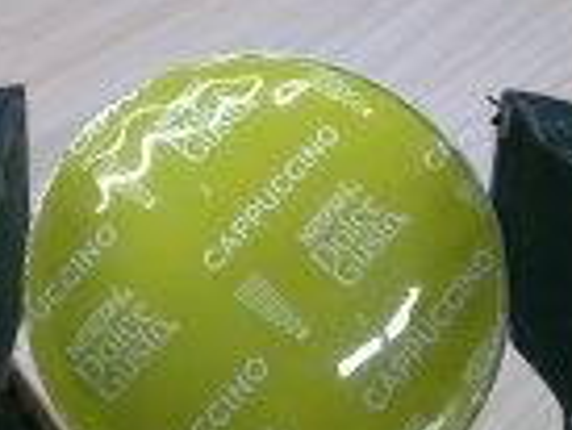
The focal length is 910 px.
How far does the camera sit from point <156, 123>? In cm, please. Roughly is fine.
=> 9 centimeters
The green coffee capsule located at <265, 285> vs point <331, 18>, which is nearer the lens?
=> the green coffee capsule located at <265, 285>
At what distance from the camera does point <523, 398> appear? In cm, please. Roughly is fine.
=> 27 centimeters
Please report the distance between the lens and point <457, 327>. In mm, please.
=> 87 millimeters
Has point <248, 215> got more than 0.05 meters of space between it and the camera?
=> yes
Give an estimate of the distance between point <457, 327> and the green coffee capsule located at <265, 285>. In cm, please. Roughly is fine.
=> 2 centimeters
